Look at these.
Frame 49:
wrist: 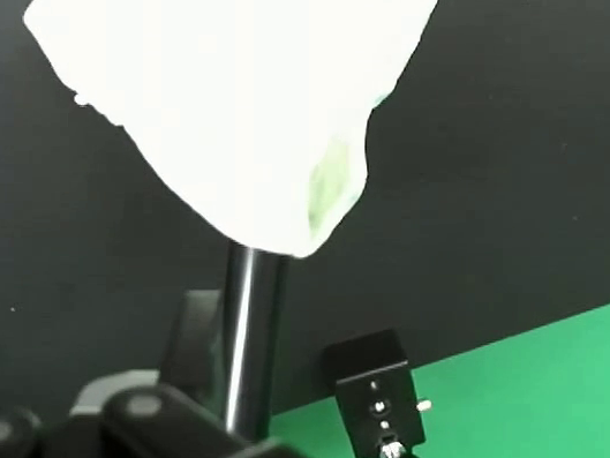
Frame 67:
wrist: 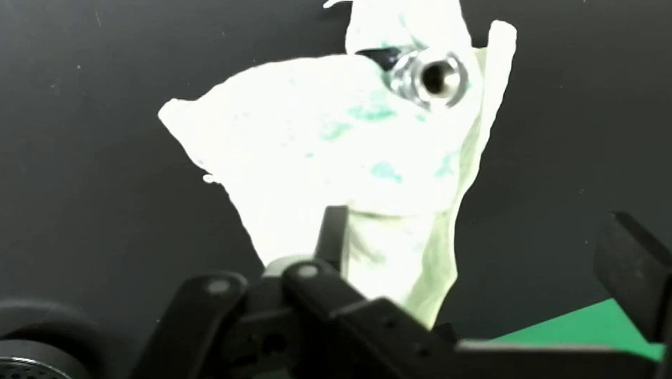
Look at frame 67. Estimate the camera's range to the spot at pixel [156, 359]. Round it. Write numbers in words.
nine centimetres
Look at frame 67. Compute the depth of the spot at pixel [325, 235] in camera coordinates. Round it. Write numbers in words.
fourteen centimetres
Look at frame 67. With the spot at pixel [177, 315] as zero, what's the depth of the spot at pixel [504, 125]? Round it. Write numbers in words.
twenty-four centimetres
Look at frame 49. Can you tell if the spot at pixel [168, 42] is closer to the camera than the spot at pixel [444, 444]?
yes
